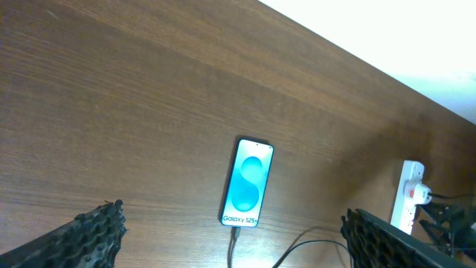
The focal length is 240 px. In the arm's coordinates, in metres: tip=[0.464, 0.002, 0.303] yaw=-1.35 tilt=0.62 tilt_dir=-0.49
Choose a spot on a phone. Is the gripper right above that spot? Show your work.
Phone: at (253, 155)
Spot straight below the gripper: (153, 154)
Offset right in the image ≈ 0.174 m
Offset up in the image ≈ -0.005 m
Image right, in the arm's axes = (cos(yaw), sin(yaw)) = (cos(-1.35), sin(-1.35)) = (0.219, -0.976)
Image up, in the arm's axes = (-sin(yaw), cos(yaw)) = (0.976, 0.219)
Move = offset right × image right + offset up × image up = 0.174 × (0.219, -0.976) + (-0.005) × (0.976, 0.219) = (0.033, -0.171) m
Goal = tip + move = (0.464, 0.002) + (0.033, -0.171) = (0.497, -0.169) m
Distance to move = √(0.033² + (-0.171)²) = 0.174 m
Lined up (within 0.02 m)? 0.174 ≥ 0.02, so no
